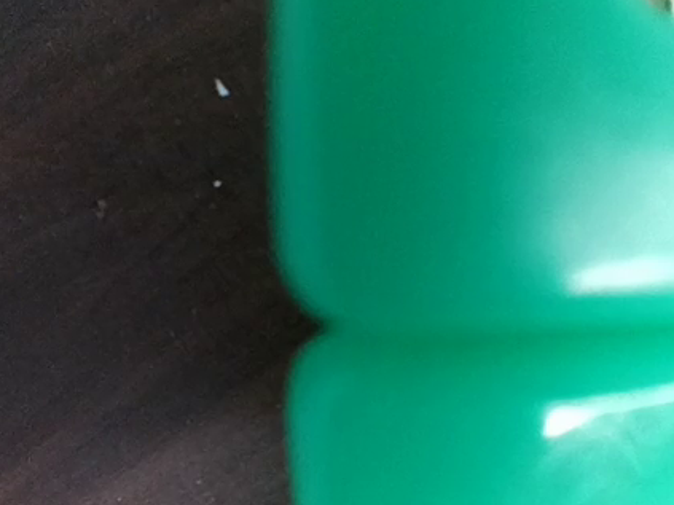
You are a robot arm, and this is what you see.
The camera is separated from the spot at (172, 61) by 11 cm.
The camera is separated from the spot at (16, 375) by 12 cm.
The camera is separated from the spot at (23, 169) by 12 cm.
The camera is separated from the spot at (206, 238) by 12 cm.
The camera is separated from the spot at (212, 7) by 11 cm.
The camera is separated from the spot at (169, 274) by 12 cm.
